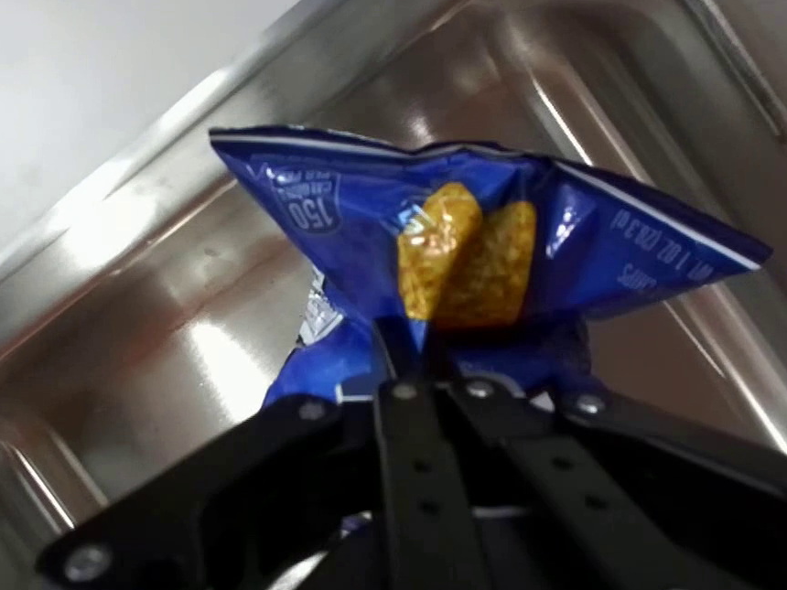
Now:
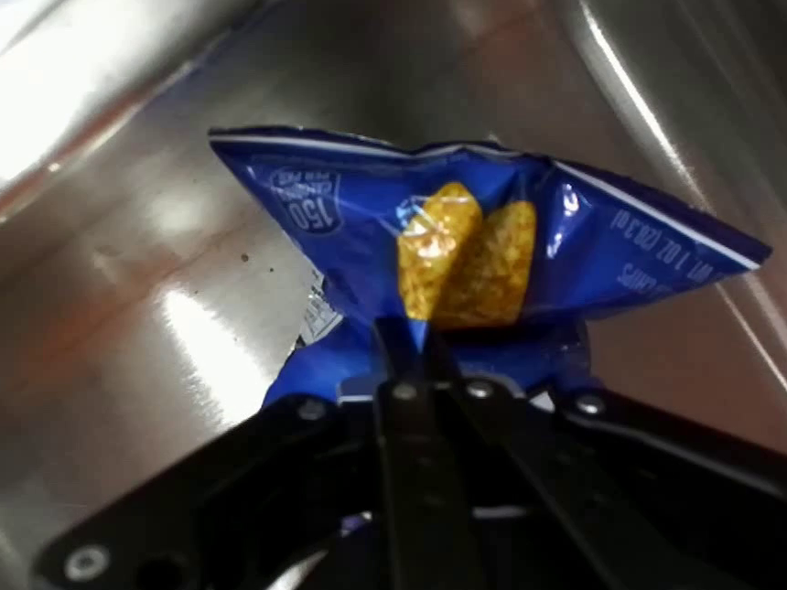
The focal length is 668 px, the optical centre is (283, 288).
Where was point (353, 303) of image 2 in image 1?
on the gripper
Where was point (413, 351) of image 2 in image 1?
on the gripper
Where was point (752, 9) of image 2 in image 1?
[636, 82]
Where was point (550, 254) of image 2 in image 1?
moved
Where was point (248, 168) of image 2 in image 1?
on the gripper
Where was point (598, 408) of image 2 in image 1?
on the gripper
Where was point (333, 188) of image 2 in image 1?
moved
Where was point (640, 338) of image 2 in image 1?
hidden
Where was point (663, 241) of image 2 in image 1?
on the gripper
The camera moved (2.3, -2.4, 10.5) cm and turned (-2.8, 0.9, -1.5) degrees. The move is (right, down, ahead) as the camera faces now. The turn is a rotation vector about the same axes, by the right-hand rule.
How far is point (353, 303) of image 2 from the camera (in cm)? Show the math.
Match in image 1: it moves with the camera, so can't triangulate
Depth ≈ 15.6 cm
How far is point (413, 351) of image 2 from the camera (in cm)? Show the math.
Match in image 1: it moves with the camera, so can't triangulate
Depth ≈ 14.1 cm
